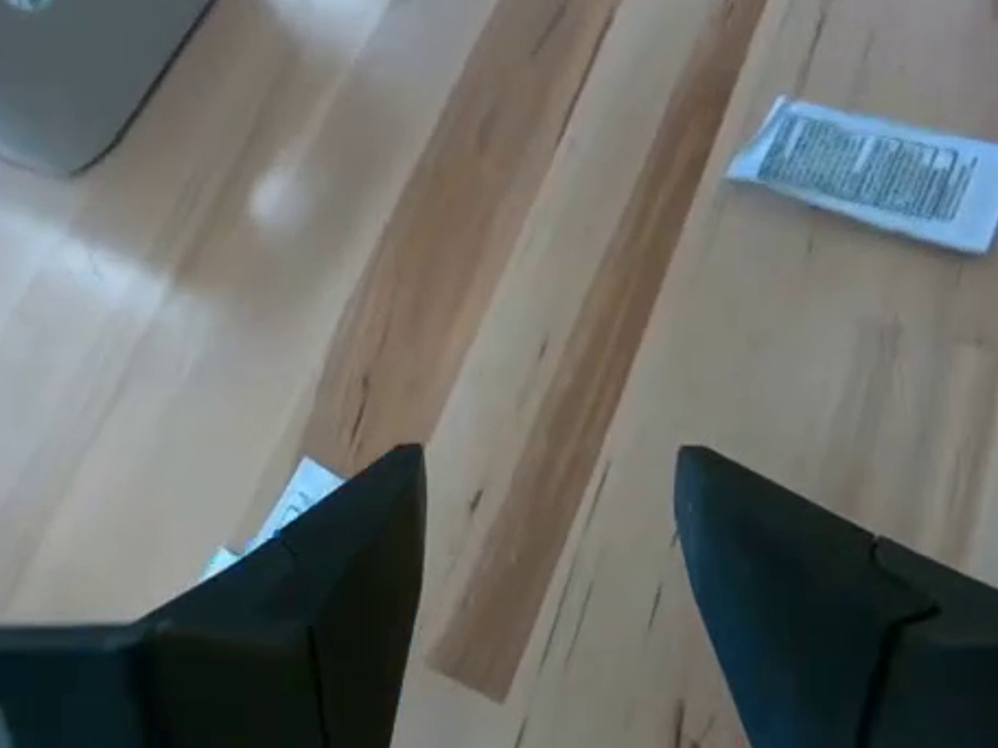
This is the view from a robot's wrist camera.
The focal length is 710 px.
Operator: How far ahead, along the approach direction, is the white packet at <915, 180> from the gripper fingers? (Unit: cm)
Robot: 8.5 cm forward.
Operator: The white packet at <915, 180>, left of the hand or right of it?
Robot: Right, no doubt.
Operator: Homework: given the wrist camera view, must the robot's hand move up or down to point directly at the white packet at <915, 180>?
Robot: It has to go up to point at the white packet at <915, 180>.
